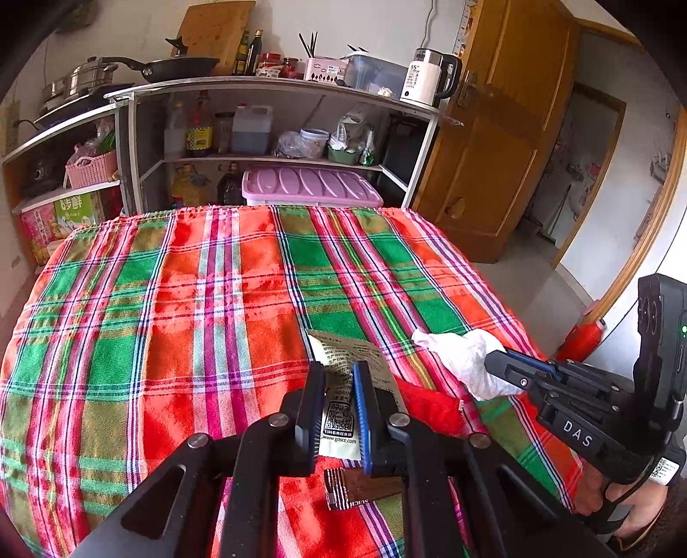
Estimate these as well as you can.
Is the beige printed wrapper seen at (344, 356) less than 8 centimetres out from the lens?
Nope
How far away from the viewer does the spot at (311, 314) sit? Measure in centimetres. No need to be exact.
22 centimetres
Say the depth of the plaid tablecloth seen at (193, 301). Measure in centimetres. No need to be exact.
20 centimetres
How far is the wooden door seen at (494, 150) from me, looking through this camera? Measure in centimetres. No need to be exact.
96 centimetres
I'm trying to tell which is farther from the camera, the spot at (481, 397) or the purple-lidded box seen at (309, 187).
The purple-lidded box seen at (309, 187)
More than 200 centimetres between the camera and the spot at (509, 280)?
Nope
